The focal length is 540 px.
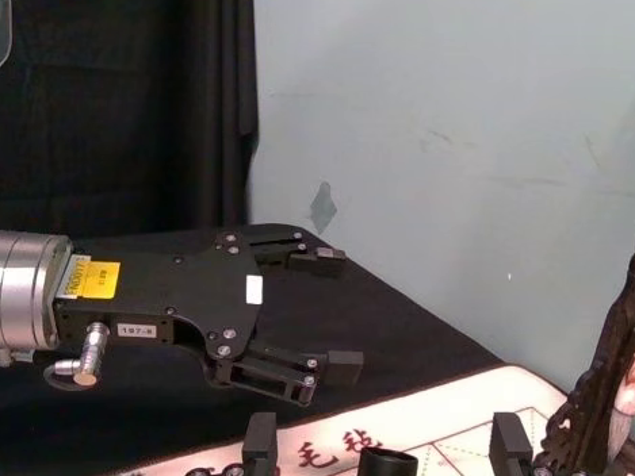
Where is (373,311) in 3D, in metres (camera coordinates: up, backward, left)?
(-0.077, -0.554, -0.058)

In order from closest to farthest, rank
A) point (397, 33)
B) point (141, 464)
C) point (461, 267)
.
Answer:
point (141, 464) < point (461, 267) < point (397, 33)

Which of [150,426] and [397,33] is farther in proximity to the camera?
[397,33]

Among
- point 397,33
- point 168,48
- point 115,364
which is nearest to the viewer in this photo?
point 115,364

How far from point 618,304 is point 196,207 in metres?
0.736

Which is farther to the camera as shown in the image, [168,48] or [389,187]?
[168,48]

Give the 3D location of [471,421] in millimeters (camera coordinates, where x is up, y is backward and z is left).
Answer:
(-139, -389, -116)

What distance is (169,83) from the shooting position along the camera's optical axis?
0.882 metres

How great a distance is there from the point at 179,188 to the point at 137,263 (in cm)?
67.3

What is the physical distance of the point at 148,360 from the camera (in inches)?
17.28

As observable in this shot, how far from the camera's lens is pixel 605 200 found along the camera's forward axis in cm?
38.6

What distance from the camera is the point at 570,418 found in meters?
0.292

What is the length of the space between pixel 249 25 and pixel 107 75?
229 millimetres

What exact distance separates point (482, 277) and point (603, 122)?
0.583ft

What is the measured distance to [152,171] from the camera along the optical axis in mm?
910

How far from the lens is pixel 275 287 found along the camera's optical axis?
600 mm

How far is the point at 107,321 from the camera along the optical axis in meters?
0.262

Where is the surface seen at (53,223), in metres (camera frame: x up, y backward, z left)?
(0.021, -0.850, 0.404)

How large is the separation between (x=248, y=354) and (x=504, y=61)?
0.351 meters

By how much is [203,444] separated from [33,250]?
16.9 cm

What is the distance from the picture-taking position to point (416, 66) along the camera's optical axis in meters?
0.558

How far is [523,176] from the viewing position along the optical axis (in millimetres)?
452

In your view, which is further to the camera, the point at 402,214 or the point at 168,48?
the point at 168,48
